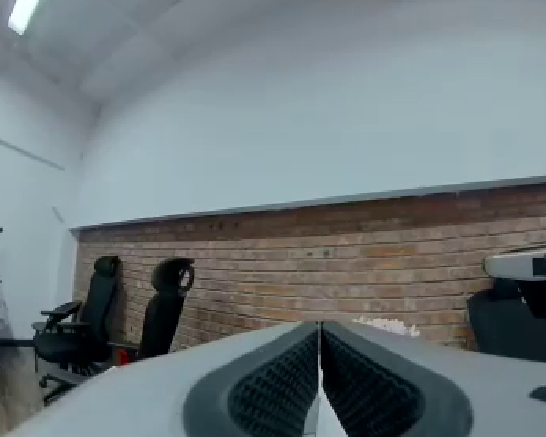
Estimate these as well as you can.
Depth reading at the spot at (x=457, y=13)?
2.8 feet
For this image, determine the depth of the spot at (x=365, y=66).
3.5 feet
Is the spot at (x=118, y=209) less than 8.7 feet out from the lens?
yes
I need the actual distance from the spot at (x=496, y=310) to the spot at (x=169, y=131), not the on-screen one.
7.4 feet
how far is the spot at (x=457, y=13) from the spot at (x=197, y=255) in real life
7.2 feet
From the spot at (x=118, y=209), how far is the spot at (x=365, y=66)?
7.0 feet
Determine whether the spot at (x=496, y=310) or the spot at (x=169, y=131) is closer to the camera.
the spot at (x=496, y=310)
